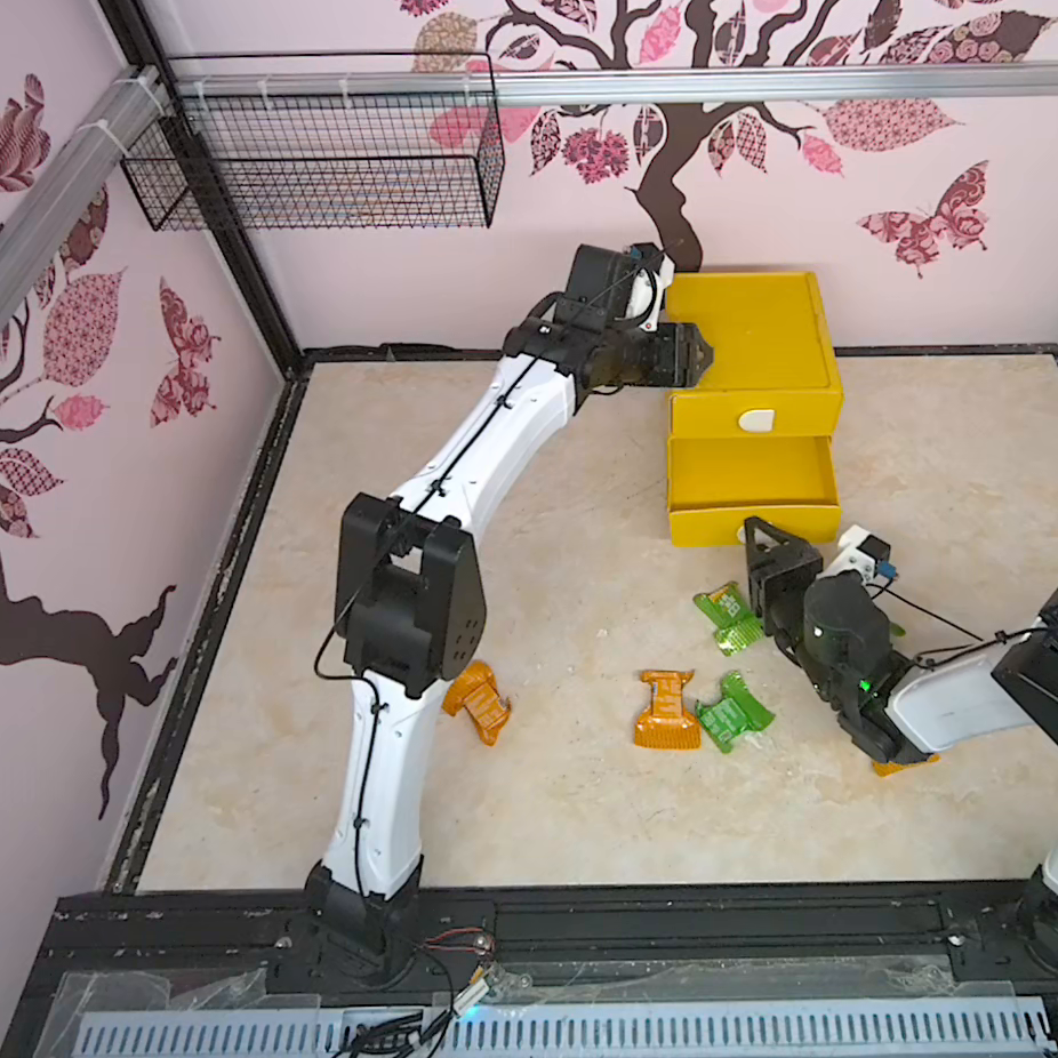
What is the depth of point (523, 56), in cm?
95.8
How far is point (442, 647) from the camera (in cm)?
56.6
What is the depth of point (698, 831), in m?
0.820
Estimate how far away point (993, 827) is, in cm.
82.1
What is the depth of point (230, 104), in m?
0.931
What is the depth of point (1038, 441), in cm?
114.6
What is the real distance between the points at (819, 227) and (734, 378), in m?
0.349
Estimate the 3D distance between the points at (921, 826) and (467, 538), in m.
0.572
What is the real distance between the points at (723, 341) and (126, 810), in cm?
81.6
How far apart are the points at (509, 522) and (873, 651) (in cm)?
51.6
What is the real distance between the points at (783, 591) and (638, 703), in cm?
21.7
